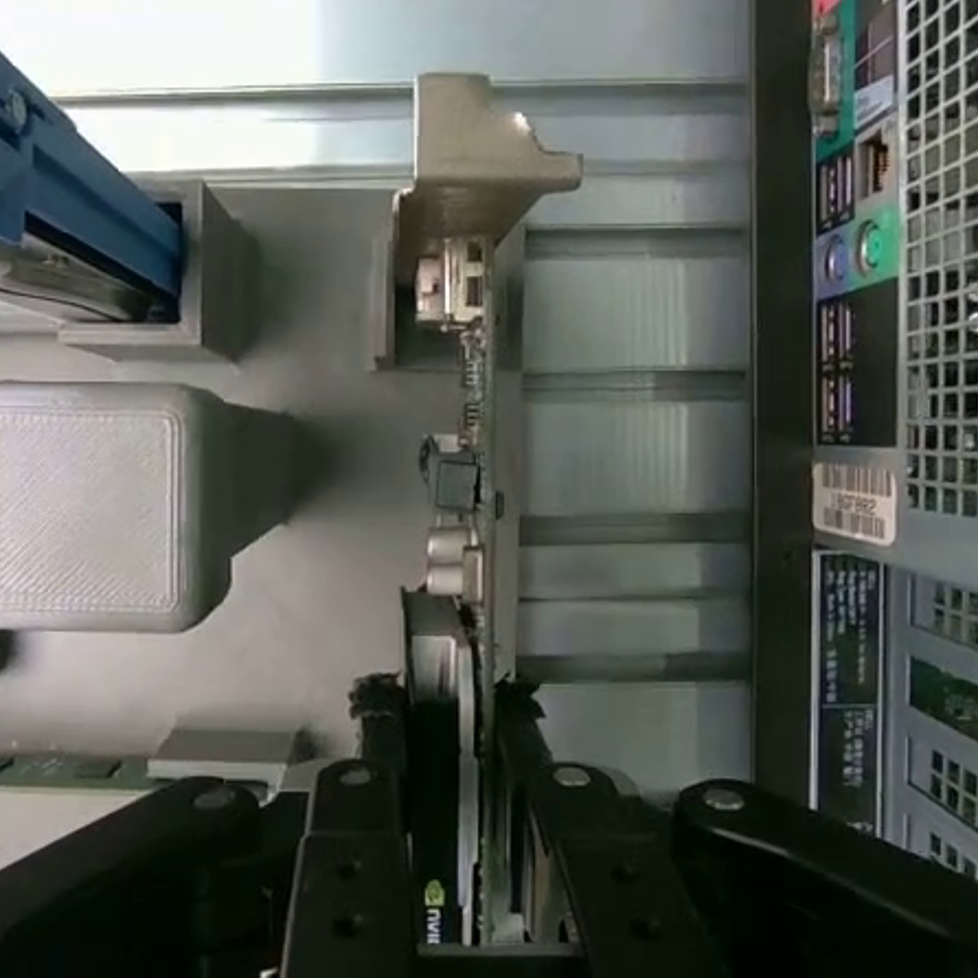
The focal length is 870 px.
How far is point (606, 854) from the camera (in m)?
0.088
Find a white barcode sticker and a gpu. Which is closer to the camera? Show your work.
White barcode sticker: at (856, 501), depth ≈ 19.8 cm
Gpu: at (463, 560), depth ≈ 14.8 cm
Depths: 14.8 < 19.8
Answer: gpu
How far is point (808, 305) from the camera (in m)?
0.218
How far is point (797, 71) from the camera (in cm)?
21.4
